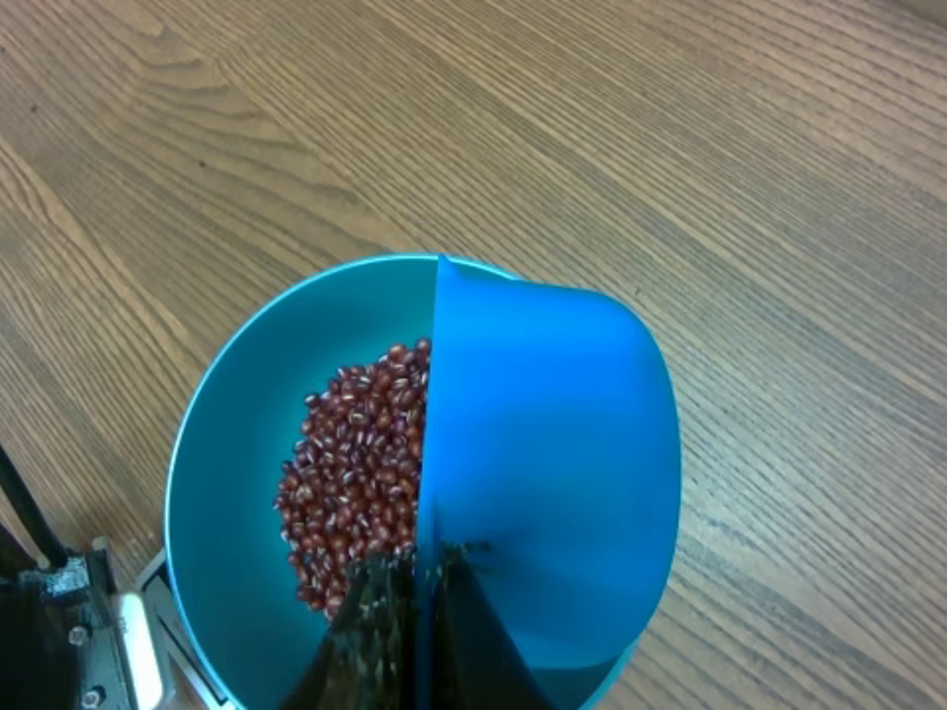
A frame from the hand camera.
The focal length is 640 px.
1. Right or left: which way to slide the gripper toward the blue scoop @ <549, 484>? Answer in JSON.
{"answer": "right"}
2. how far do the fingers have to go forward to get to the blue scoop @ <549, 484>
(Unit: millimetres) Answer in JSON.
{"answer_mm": 10}
